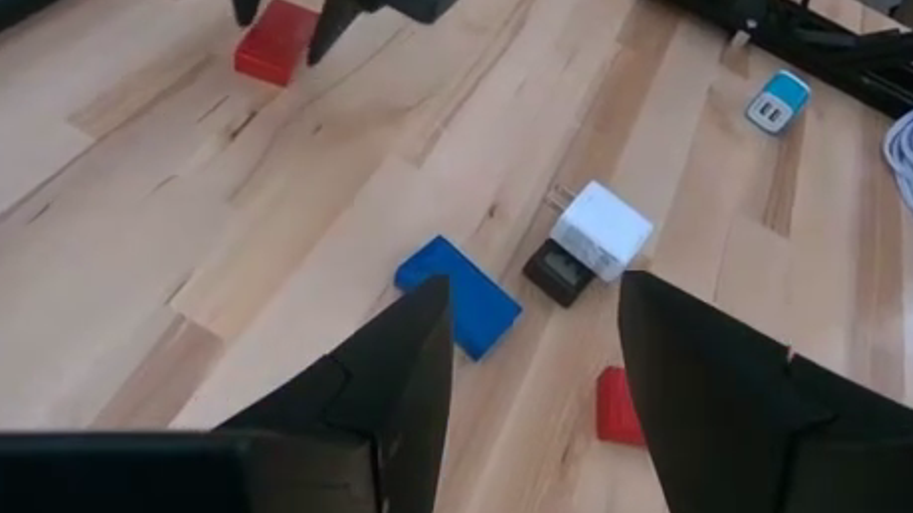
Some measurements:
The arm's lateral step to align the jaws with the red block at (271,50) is 5.7 inches to the left.
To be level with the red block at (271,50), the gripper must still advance 12.3 inches.
